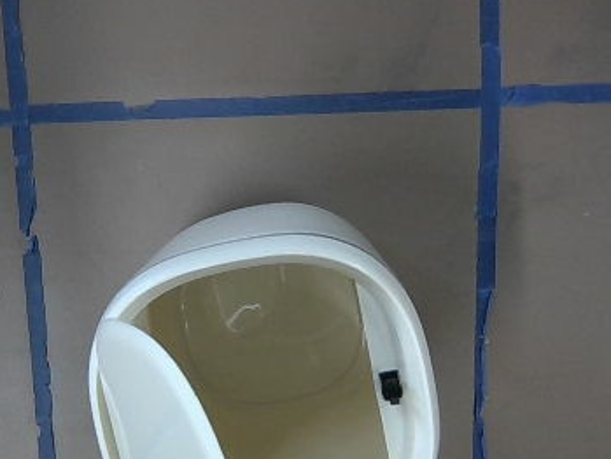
Say the depth of the point at 139,367.
Answer:
The point at 139,367 sits about 0.266 m away.
How far back from the lens is the point at 254,148?
Answer:
Close to 0.421 m.
The point at 305,141 is less than 0.8 m from camera, true? Yes or no?
Answer:
Yes.
Between the point at 447,65 and the point at 333,414, how far is it?
Answer:
They're about 0.190 m apart.
